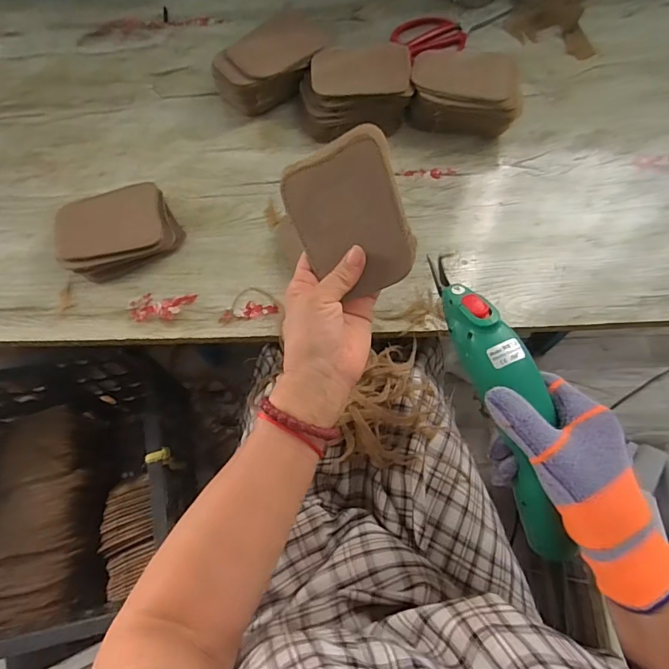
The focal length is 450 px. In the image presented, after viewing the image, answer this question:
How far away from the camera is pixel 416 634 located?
287 mm

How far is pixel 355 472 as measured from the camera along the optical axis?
18.64 inches

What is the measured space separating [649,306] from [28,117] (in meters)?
0.816

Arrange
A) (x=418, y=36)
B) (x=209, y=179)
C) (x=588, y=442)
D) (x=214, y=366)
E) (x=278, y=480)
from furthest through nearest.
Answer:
(x=214, y=366) > (x=418, y=36) > (x=209, y=179) > (x=278, y=480) > (x=588, y=442)

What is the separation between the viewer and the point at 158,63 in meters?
0.667

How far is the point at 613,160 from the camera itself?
57.5cm

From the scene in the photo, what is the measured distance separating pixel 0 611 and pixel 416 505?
610mm

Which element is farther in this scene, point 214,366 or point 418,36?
point 214,366

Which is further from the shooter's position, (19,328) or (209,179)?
(209,179)

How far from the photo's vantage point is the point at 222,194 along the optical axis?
1.862 feet

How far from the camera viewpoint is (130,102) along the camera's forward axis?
2.103 ft

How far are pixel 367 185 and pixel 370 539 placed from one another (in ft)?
0.999

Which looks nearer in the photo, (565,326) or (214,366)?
(565,326)

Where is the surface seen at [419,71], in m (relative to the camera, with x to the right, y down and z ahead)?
(0.107, -0.331, 0.572)

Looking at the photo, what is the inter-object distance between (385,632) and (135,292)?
1.355ft

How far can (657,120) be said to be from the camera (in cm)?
60.1

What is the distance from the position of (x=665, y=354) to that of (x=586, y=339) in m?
0.190

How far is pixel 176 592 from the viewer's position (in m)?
0.288

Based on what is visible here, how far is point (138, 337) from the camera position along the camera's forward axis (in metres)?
0.488

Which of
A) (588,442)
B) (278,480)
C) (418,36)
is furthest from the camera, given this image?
(418,36)

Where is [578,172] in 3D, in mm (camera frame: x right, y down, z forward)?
(304, -202, 567)

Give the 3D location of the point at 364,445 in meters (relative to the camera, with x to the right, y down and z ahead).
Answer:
(0.028, 0.106, 0.434)

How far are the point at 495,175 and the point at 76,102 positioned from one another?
0.588m
